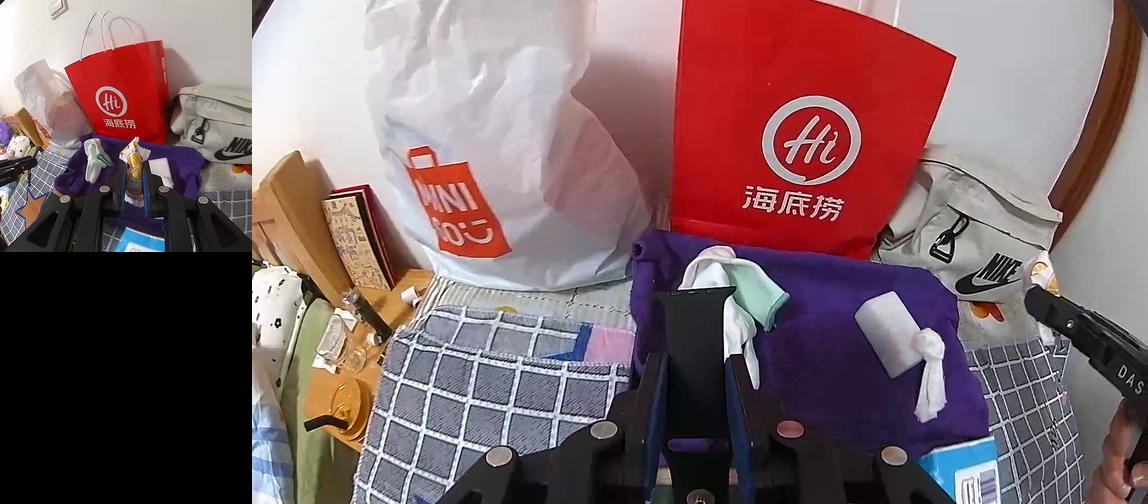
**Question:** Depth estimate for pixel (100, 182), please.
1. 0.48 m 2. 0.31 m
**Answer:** 2

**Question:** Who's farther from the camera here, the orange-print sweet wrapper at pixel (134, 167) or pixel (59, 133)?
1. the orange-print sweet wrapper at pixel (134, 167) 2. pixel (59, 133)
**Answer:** 2

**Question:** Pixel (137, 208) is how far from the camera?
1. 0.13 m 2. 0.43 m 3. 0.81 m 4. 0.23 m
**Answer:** 4

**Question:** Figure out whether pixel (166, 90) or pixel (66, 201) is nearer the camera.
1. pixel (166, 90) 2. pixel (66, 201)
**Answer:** 2

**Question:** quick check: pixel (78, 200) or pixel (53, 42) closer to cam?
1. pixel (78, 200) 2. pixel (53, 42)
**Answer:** 1

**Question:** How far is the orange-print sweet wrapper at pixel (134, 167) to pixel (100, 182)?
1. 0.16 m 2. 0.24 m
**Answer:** 2

